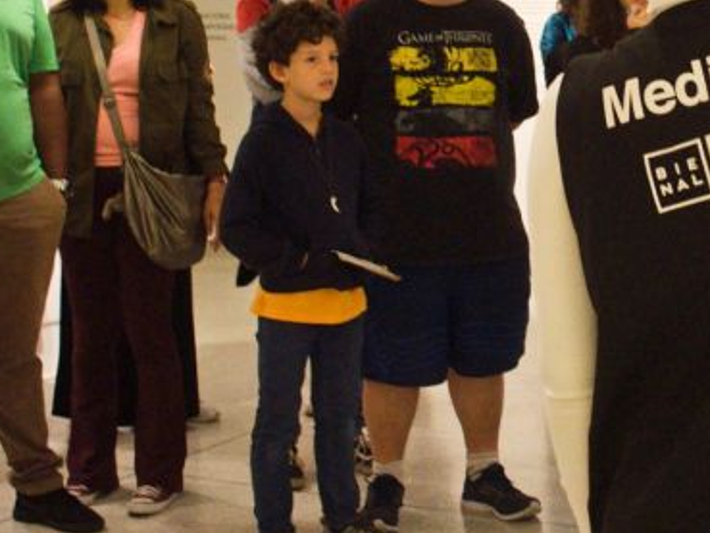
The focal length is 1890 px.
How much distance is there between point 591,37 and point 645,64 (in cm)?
334

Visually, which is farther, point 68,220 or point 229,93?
point 229,93

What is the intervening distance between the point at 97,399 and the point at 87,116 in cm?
79

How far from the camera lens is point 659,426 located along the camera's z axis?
1658mm

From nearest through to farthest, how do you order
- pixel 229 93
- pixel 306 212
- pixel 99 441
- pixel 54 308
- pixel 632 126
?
1. pixel 632 126
2. pixel 306 212
3. pixel 99 441
4. pixel 54 308
5. pixel 229 93

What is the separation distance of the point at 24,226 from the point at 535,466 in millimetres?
1807

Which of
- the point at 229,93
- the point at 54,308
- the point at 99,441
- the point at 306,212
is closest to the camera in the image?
the point at 306,212

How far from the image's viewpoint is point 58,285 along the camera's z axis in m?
7.15

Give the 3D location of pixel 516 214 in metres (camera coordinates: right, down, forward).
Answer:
(0.42, -0.13, 4.86)

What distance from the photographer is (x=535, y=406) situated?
21.8 feet

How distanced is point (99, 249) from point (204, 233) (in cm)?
32

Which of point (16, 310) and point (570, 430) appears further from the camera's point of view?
point (16, 310)

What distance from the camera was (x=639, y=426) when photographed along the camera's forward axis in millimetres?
1674

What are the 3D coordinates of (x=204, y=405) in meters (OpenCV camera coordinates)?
(-0.52, 0.48, 6.67)

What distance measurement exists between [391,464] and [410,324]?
407 millimetres

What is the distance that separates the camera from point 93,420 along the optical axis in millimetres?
5368

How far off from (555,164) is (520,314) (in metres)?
3.26

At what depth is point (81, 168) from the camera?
17.1 feet

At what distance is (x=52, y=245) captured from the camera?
4.91 meters

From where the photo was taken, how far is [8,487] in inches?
218

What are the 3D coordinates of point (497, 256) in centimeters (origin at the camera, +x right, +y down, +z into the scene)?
(37, -2, 487)

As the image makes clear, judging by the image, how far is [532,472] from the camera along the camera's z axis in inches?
223

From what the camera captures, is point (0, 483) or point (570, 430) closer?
point (570, 430)
